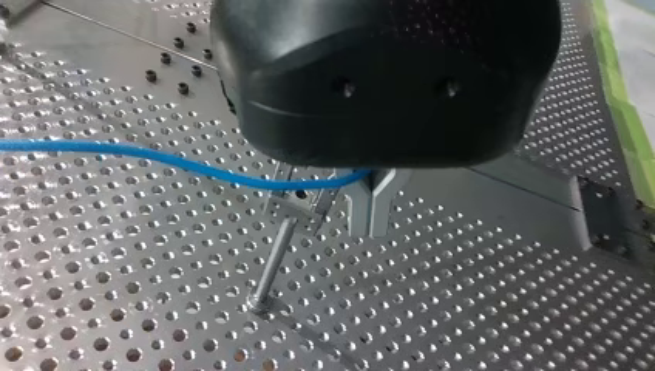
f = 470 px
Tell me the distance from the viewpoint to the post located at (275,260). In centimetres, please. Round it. In this image, the depth of the post located at (275,260) is roughly 28 cm.
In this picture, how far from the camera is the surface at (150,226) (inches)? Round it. Measured from the camera, the surface at (150,226) is 14 in away.
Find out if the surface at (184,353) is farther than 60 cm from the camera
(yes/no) No.
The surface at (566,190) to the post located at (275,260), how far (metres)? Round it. In the real scene, the surface at (566,190) and the post located at (275,260) are separated by 0.37 m, point to point.
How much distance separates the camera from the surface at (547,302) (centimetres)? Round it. In camera coordinates, the surface at (547,302) has a depth of 41 cm.
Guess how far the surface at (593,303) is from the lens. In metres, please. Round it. The surface at (593,303) lies at roughly 0.42 m from the camera.
